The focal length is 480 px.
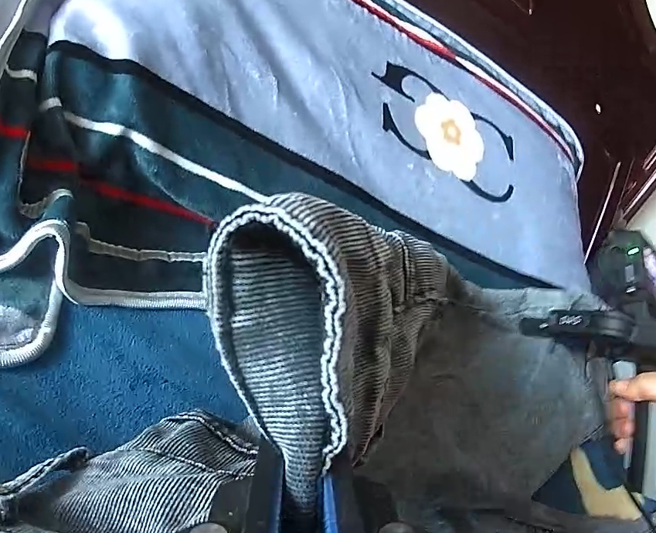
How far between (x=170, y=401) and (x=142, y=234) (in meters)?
0.113

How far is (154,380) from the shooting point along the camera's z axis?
8.95 inches

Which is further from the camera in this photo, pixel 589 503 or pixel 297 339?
pixel 589 503

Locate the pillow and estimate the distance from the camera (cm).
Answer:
(290, 81), 35.1 cm

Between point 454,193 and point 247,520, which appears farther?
point 454,193

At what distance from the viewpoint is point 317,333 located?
0.108 meters

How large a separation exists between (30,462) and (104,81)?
8.83 inches

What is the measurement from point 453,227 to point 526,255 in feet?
0.316

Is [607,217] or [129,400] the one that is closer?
[129,400]

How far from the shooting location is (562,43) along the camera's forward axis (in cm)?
70.2

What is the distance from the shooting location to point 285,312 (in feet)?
0.359

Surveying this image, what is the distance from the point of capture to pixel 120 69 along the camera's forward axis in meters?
0.264

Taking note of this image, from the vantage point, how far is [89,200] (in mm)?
262

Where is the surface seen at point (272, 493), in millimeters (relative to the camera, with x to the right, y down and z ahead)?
(-11, 45, 86)

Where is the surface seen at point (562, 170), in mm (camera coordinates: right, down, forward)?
(295, -126, 540)

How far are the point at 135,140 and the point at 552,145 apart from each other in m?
0.493

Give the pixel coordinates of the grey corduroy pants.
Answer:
[462,374]

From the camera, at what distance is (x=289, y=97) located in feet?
1.142

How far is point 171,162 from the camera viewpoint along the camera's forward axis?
292 millimetres
